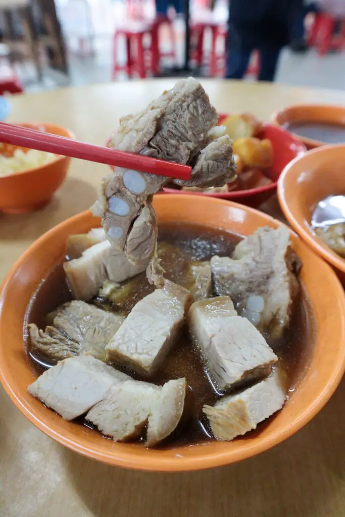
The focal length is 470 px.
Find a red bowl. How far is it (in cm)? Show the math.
Position in the image: (280, 161)
Opposite edges: (163, 192), (300, 141)
Size in pixels = √((300 - 163)² + (192 - 141)²) = 146 px
Physical size ≈ 10.9 cm
Distance = focal length × physical size / size in pixels = 470 × 10.9 / 146 = 35.1 cm
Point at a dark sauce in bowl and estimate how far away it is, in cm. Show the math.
Position in the image: (184, 350)
Opposite edges: (47, 279), (303, 366)
Size in pixels = √((303 - 47)² + (366 - 279)²) = 270 px
Physical size ≈ 14.3 cm
Distance = focal length × physical size / size in pixels = 470 × 14.3 / 270 = 24.9 cm
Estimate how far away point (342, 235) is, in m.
0.271
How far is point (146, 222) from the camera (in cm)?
21.5
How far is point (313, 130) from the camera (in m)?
0.399
